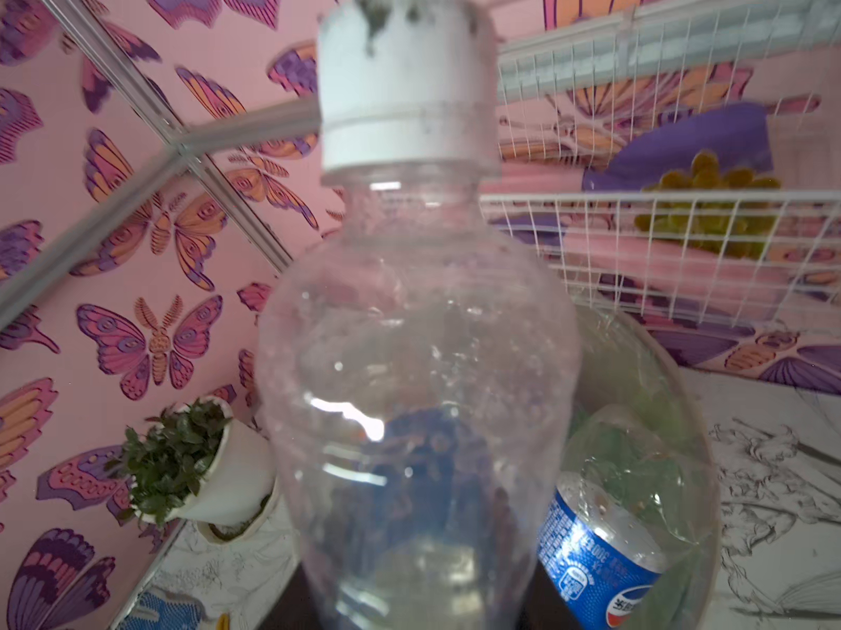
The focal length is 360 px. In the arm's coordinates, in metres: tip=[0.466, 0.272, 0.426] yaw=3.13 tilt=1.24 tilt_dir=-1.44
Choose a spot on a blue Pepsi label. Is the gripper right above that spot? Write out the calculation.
Blue Pepsi label: at (603, 585)
Where the gripper would land: (562, 626)
Error right in the image ≈ 0.043 m
Error up in the image ≈ -0.004 m
Image right, in the arm's axes = (cos(yaw), sin(yaw)) = (cos(3.13), sin(3.13)) = (-1.000, 0.012)
Image up, in the arm's axes = (-sin(yaw), cos(yaw)) = (-0.012, -1.000)
Move = error right * image right + error up * image up = 0.043 * (-1.000, 0.012) + (-0.004) * (-0.012, -1.000) = (-0.043, 0.005) m
Target = tip + move = (0.466, 0.272) + (-0.043, 0.005) = (0.423, 0.277) m
Distance to move = sqrt((-0.043)^2 + 0.005^2) = 0.043 m
Lined up (within 0.02 m)? 0.043 >= 0.02, so no
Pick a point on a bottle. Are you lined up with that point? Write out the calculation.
Bottle: at (438, 513)
Where the gripper would land: (562, 626)
Error right in the image ≈ 0.016 m, after correcting for the viewing angle (in raw pixels, the point is left of the landing spot)
Error up in the image ≈ -0.009 m, after correcting for the viewing angle (in raw pixels, the point is above the landing spot)
Image right, in the arm's axes = (cos(yaw), sin(yaw)) = (cos(3.13), sin(3.13)) = (-1.000, 0.012)
Image up, in the arm's axes = (-sin(yaw), cos(yaw)) = (-0.012, -1.000)
Move = error right * image right + error up * image up = 0.016 * (-1.000, 0.012) + (-0.009) * (-0.012, -1.000) = (-0.016, 0.009) m
Target = tip + move = (0.466, 0.272) + (-0.016, 0.009) = (0.450, 0.281) m
Distance to move = sqrt((-0.016)^2 + 0.009^2) = 0.018 m
Lined up (within 0.02 m)? 0.018 < 0.02, so yes
